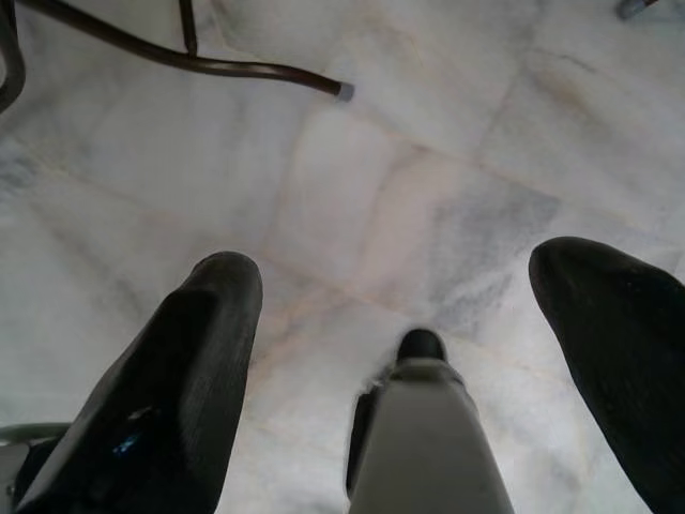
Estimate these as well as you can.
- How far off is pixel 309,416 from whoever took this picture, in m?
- Somewhere near 0.647 metres.
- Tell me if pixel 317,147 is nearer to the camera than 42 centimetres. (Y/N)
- N
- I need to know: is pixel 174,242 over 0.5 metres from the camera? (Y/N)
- Y
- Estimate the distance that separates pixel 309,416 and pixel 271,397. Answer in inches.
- Roughly 2.5 inches.
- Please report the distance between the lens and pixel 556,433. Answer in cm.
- It's 61.8 centimetres away.
